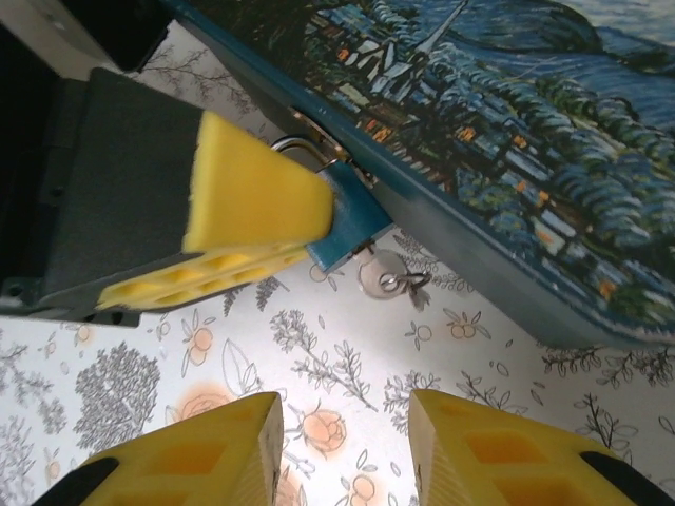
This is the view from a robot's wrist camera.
The teal padlock at pixel column 353, row 228 is how far from the camera?
1: 4.4 inches 2: 6.4 inches
Answer:
1
Of the two, the spot at column 301, row 436 and the spot at column 214, row 168, which one is farther back?
1: the spot at column 301, row 436 2: the spot at column 214, row 168
Answer:
1
what depth is the silver key at pixel column 377, row 276 at
1: 6.8 inches 2: 1.5 inches 3: 3.1 inches
Answer:
1
Does the spot at column 341, row 467 sit beyond the 3 inches mark from the camera?
1: No 2: Yes
Answer:
2
Which of the spot at column 567, row 171 and the spot at column 181, row 38 is at the front, depth-wise?
1: the spot at column 567, row 171 2: the spot at column 181, row 38
Answer:
1
